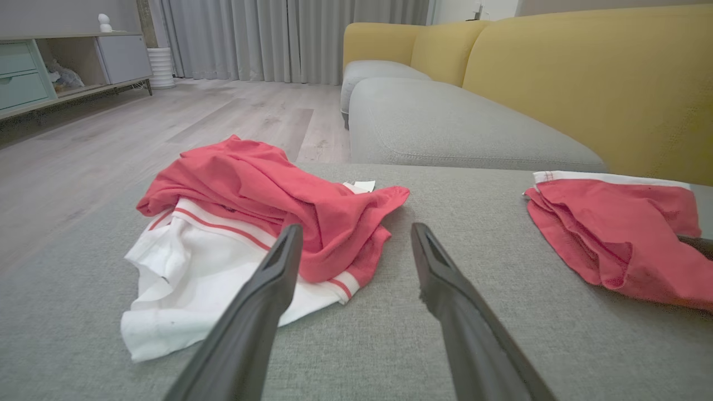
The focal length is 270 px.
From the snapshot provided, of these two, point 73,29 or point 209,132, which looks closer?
point 209,132

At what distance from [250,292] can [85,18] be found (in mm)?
3244

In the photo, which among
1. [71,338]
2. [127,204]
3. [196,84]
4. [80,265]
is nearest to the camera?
[71,338]

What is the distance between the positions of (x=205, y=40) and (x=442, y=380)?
13.263 feet

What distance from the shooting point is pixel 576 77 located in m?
0.756

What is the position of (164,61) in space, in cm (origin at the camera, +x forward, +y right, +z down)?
(253.2, -185.8, -145.4)

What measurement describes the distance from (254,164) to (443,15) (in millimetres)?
3196

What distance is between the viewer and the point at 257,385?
6.4cm

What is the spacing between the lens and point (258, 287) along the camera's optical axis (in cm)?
7.0

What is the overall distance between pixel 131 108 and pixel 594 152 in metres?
2.702

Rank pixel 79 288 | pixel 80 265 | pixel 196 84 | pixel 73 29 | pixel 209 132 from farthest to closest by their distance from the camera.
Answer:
pixel 196 84 → pixel 73 29 → pixel 209 132 → pixel 80 265 → pixel 79 288

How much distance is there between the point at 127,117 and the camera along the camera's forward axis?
1777 mm

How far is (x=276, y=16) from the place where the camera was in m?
3.017

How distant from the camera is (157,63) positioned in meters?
2.490

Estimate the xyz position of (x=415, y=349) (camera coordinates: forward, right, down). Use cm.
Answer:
(15.7, 3.4, 8.0)

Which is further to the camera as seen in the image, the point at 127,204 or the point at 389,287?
the point at 127,204

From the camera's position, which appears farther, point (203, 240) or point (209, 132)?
point (209, 132)

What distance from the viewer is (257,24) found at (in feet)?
9.999

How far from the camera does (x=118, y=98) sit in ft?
7.272

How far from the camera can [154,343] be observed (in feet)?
0.469

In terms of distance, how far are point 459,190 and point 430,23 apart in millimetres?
3420

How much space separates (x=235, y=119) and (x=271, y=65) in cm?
182.1

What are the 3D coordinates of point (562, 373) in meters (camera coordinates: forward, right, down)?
(0.148, 0.117, 0.092)
